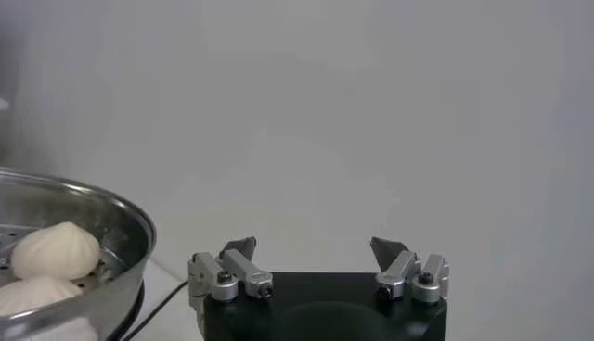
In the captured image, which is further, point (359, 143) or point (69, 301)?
point (359, 143)

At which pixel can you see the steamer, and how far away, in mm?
(111,232), 382 mm

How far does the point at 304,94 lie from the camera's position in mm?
517

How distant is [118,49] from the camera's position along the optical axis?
2.440ft

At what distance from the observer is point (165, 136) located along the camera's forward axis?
665mm

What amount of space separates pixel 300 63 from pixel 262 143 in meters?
0.155

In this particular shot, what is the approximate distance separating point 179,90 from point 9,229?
0.382 m

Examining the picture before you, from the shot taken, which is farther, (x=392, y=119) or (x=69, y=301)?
(x=392, y=119)

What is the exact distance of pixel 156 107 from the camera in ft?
2.232

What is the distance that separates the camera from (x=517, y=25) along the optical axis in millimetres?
382

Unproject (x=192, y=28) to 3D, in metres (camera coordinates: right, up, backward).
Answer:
(-0.228, 0.303, -0.638)

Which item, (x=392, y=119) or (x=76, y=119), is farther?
(x=76, y=119)

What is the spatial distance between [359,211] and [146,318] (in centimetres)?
39.4

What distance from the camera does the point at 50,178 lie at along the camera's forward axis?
0.389 meters

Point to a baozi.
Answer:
(54, 250)

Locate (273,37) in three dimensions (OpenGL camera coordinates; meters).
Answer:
(-0.049, 0.244, -0.549)

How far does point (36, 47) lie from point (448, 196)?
1182 millimetres

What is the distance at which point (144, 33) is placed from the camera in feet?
2.312

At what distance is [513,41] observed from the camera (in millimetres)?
384
